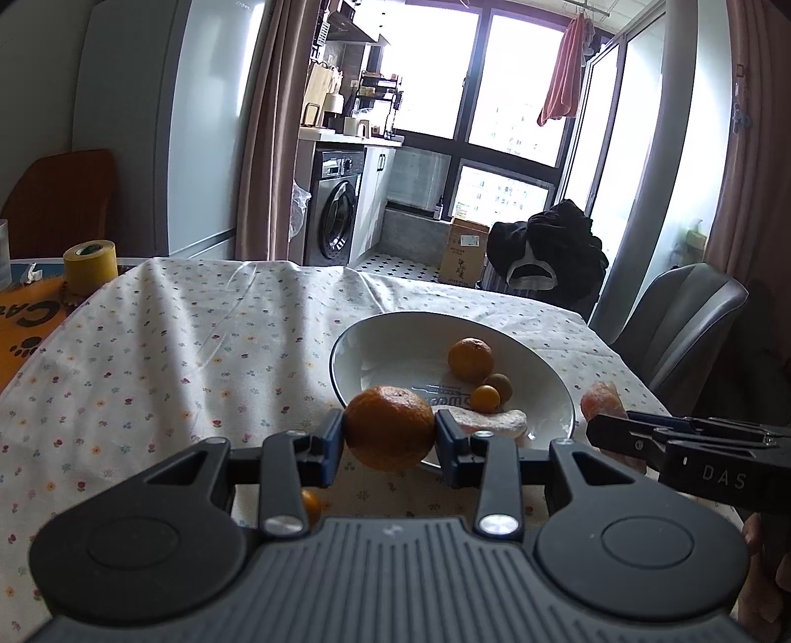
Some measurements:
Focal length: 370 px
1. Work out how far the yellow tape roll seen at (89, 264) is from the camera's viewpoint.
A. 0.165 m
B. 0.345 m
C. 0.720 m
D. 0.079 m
B.
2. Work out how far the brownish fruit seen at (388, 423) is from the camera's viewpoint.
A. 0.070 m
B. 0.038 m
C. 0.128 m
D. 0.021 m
C.
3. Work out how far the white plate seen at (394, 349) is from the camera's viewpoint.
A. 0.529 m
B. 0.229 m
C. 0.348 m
C.
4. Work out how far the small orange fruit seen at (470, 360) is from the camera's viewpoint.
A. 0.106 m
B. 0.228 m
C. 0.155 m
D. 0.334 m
D.
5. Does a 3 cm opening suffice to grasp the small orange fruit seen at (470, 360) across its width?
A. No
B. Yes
A.
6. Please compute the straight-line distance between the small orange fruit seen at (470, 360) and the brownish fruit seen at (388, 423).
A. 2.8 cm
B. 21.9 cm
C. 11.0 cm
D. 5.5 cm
B.
